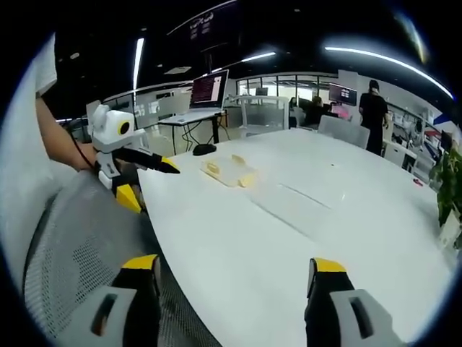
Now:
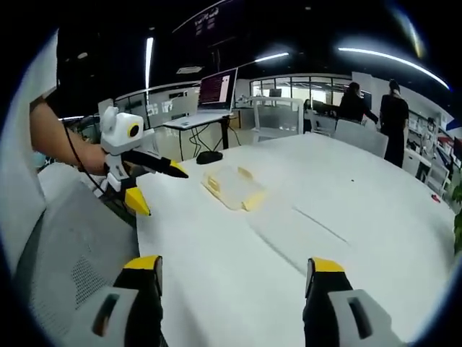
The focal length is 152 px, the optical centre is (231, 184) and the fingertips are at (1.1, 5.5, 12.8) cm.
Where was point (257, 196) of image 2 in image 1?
[251, 176]
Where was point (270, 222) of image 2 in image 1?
[264, 194]
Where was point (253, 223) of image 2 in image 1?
[249, 196]
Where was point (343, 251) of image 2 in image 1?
[329, 217]
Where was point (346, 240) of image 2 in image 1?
[330, 208]
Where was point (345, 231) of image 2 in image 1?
[330, 201]
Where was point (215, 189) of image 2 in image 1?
[214, 171]
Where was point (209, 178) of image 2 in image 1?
[209, 163]
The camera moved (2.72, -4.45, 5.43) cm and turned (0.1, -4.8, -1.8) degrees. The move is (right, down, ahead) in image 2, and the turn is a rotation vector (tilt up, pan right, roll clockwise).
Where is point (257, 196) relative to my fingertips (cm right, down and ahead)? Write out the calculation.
Same point in image 1: (251, 176)
Lens distortion: small
Without the rotation = (251, 176) rotated by (-0.1, 4.8, 1.8) degrees = (264, 177)
Parallax in y = 177 - 196 = -19 px
Pixels from centre = 177 - 184 = -7 px
Depth = (focal length * move down - pixels from centre * move ahead) / parallax = (152 * (-4.45) - (-7) * 5.43) / (-19) = (-676.4 - (-38.01)) / (-19) = -638.39 / (-19) = 33.6 cm
Right of the camera ≈ 5.8 cm
Down from the camera ≈ 2.8 cm
Offset = (right, down, depth) - fingertips = (5.8, 2.8, 33.6) - (1.1, 5.5, 12.8) = (4.7, -2.7, 20.8) cm
Is that point where the fingertips would close? no
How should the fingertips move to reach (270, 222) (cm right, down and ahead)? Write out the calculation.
Same point in image 1: (264, 194)
Lens distortion: too large to triangulate
Depth ≈ 27.6 cm
Right of the camera ≈ 7.3 cm
Down from the camera ≈ 7.2 cm
Offset = (right, down, depth) - fingertips = (7.3, 7.2, 27.6) - (1.1, 5.5, 12.8) = (6.2, 1.7, 14.8) cm
Is that point where the fingertips would close? no
